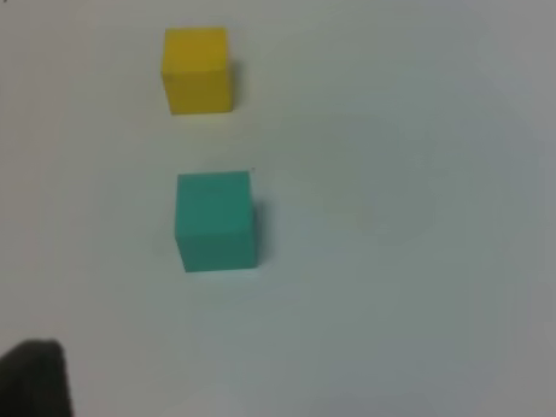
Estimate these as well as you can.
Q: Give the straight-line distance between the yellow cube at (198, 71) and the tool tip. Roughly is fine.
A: approximately 14 inches
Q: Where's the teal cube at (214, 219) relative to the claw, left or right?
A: left
